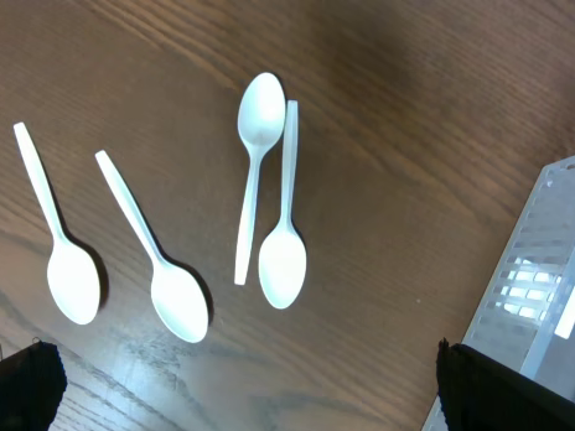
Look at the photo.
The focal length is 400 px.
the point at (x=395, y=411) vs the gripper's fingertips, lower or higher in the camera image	lower
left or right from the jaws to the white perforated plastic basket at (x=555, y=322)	right
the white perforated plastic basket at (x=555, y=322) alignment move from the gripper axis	right 19.1 centimeters, down 9.0 centimeters
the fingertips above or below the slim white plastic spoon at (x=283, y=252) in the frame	below
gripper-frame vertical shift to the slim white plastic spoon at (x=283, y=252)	down 8.7 centimeters
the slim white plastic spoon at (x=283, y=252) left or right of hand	right
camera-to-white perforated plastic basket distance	24.4 centimeters
